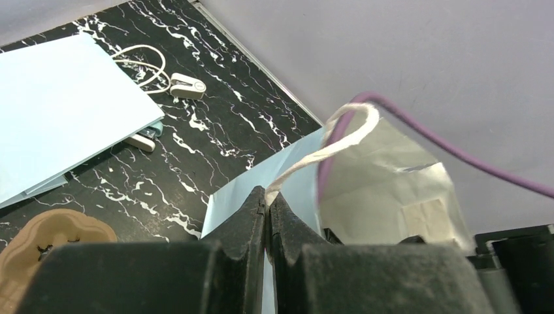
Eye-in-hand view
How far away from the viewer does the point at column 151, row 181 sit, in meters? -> I'd say 0.463 m.
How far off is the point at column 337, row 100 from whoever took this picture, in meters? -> Approximately 0.687 m.
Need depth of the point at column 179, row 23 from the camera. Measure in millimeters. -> Approximately 629 mm.
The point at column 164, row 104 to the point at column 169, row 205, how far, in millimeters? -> ~196 mm
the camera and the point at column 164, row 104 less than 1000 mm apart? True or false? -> True
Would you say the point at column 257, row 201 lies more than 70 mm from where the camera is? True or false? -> True
